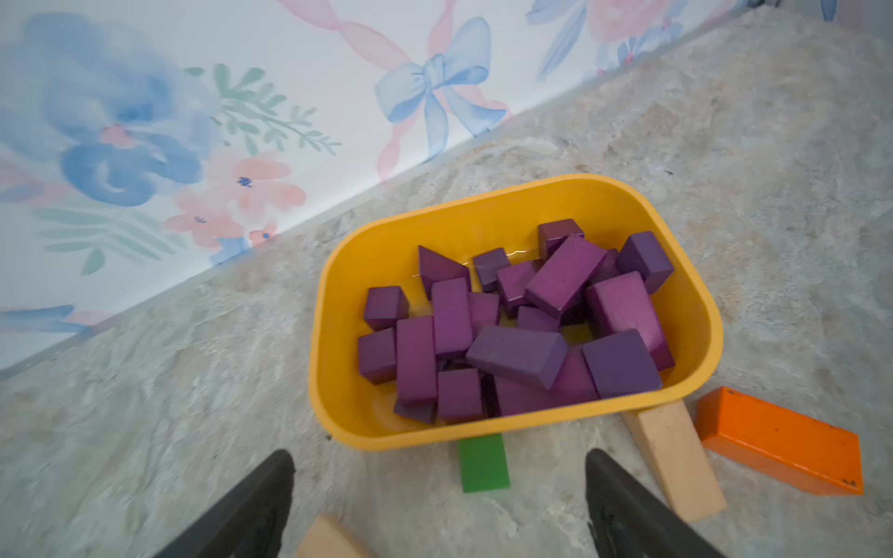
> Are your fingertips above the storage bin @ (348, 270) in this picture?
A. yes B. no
B.
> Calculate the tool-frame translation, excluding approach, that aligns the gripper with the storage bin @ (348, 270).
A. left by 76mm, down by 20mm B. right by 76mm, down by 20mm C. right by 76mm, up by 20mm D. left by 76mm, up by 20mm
A.
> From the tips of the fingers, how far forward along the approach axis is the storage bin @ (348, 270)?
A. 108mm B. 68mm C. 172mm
C.
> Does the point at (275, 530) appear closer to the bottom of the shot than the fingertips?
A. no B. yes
B.
